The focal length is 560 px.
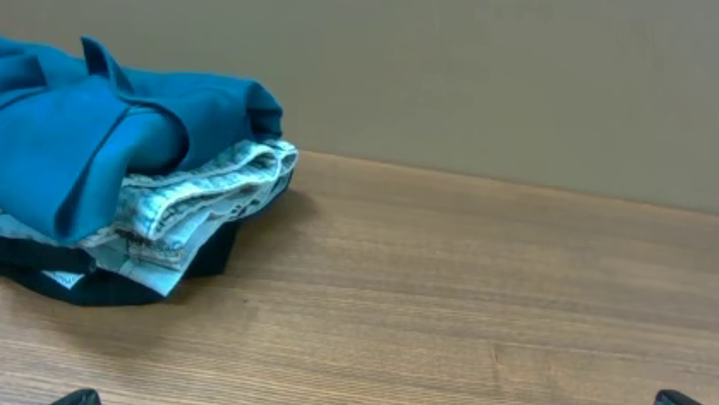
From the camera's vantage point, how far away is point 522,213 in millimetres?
562

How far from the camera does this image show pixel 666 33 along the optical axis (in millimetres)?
539

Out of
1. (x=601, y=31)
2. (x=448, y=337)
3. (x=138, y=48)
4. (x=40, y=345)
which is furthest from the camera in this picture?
(x=138, y=48)

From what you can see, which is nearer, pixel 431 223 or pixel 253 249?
pixel 253 249

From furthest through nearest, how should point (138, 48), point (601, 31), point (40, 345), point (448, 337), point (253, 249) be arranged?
point (138, 48), point (601, 31), point (253, 249), point (448, 337), point (40, 345)

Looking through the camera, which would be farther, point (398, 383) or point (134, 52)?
point (134, 52)

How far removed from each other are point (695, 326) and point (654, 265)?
0.087 meters

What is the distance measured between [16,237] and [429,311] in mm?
277

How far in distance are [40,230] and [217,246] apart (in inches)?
5.89

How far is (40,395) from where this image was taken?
0.979ft

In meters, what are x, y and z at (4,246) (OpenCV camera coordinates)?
(-0.227, 0.028, 0.362)

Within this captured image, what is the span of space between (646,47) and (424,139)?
0.791 feet

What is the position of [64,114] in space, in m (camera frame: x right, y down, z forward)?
(-0.174, -0.052, 0.335)

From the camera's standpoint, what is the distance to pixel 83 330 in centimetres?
34.5

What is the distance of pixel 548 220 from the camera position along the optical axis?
0.558 meters

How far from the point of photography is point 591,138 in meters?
0.599

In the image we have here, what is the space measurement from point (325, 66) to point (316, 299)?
0.284 metres

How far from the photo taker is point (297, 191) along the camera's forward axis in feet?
1.777

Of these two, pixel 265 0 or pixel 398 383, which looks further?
pixel 265 0

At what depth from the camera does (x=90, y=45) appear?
0.368m

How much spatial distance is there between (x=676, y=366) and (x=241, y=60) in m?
0.489

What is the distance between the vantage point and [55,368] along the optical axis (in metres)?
0.316

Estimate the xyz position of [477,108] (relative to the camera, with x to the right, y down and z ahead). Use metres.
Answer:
(0.127, -0.100, 0.595)
